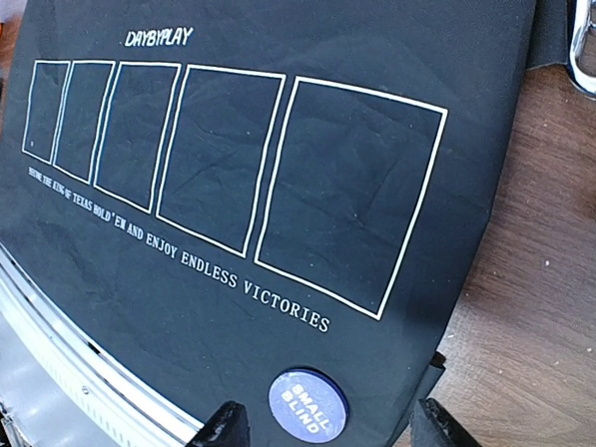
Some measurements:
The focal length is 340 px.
how far do the fingers have to go forward to get to the purple disc
Answer in mm. No need to be exact. Reply in plain English.

Measured along the approach axis, the fingertips are short of the purple disc by 56mm.

Tell me the sideways offset of the purple disc relative to the end effector. Answer in mm. No need to be exact. Reply in plain English.

Measured left/right from the fingertips, the purple disc sits 9mm left.

